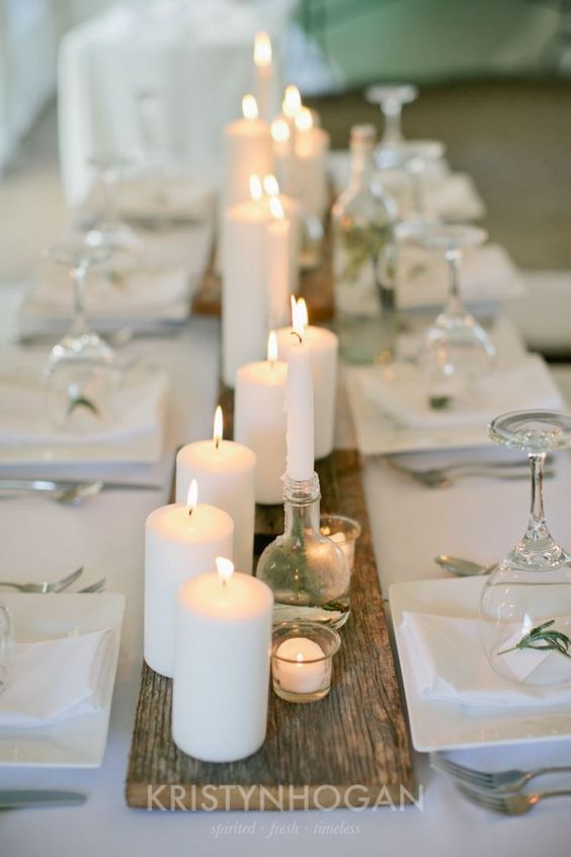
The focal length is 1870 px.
More than 4.7 ft between the camera and the clear glass bottle seen at [364, 258]? yes
What is the direct line distance between the white pillar candle seen at [221, 665] and the glass goblet seen at [454, 325]? In feet, please. Reply in plain English. Measured in 3D, the distance from the white pillar candle seen at [221, 665] to the glass goblet seen at [454, 325] is 2.6 ft.
need distance the inverted wine glass seen at [80, 351] to the surface at [555, 475]
In feet, please. Reply in plain English. The distance separating the inverted wine glass seen at [80, 351] and the surface at [555, 475] is roughly 1.8 ft.
Based on this photo, what's the distance between the clear glass bottle seen at [364, 258] and the white folded napkin seen at [475, 411]? In feet, please. Reply in plain English. Straight-line distance, the clear glass bottle seen at [364, 258] to the white folded napkin seen at [475, 411]: 0.9 ft.
Distance from the surface at [13, 672] to the surface at [210, 466]? In feet, please. Reply in plain English. The distance separating the surface at [210, 466] and the surface at [13, 672] is roughly 0.8 ft.
Tell me the distance from the camera to the glass goblet seen at [454, 325]. In feet, please. Reply in plain English. The glass goblet seen at [454, 325] is at a depth of 6.8 ft.
